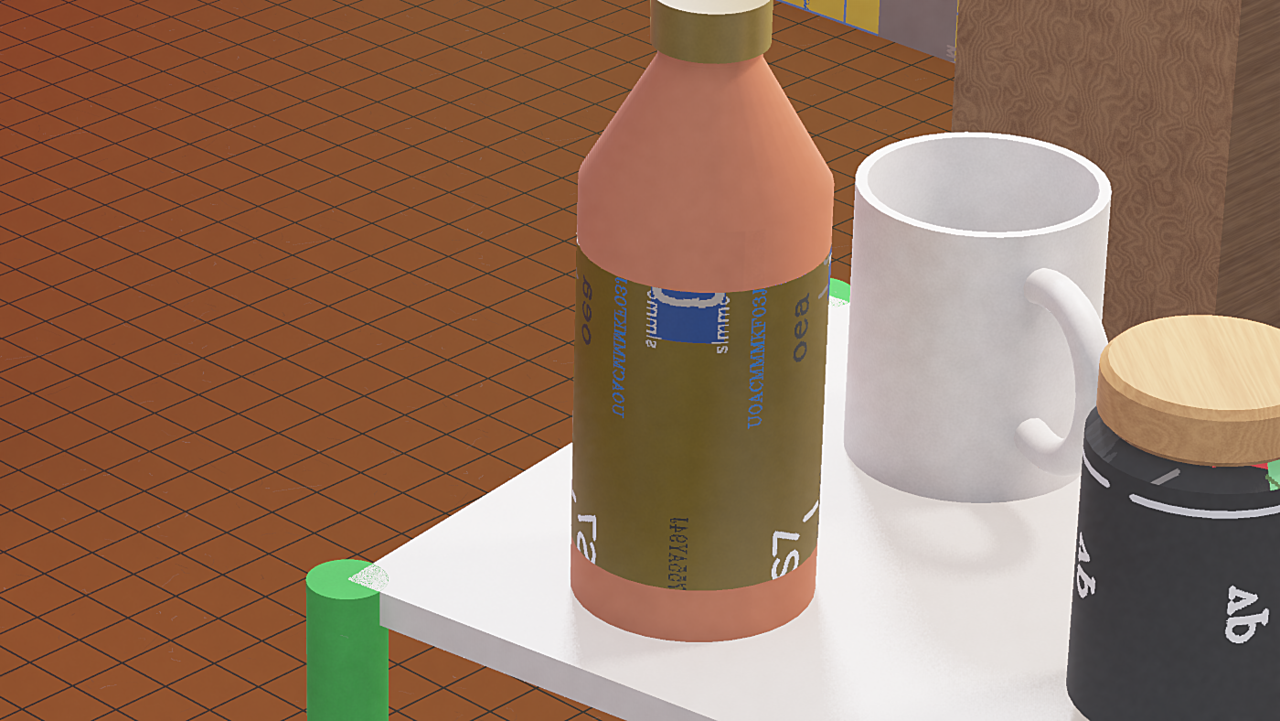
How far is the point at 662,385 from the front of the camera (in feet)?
3.93

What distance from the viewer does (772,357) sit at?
3.933 ft

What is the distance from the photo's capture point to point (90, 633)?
3912 millimetres

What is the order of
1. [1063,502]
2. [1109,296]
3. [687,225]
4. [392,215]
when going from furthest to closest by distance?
1. [392,215]
2. [1109,296]
3. [1063,502]
4. [687,225]

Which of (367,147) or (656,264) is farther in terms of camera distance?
(367,147)

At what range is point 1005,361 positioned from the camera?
1282 mm

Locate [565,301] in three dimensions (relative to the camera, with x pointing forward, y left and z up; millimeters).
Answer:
(4491, 69, 55)

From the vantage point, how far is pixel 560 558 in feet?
4.16

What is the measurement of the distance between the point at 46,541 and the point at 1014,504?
2816mm

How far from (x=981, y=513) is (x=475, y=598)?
144 mm

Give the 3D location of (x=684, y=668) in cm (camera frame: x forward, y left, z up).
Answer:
(121.7, -1.1, -7.7)

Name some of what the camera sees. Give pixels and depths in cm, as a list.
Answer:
- bottle (700, 340): 119.1 cm

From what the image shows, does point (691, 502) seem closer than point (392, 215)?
Yes

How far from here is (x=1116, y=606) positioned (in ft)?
3.83

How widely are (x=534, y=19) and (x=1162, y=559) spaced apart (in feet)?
13.06

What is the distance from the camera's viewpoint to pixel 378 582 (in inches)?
49.34

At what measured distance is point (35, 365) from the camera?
14.255 feet

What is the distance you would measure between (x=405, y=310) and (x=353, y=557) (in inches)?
18.78
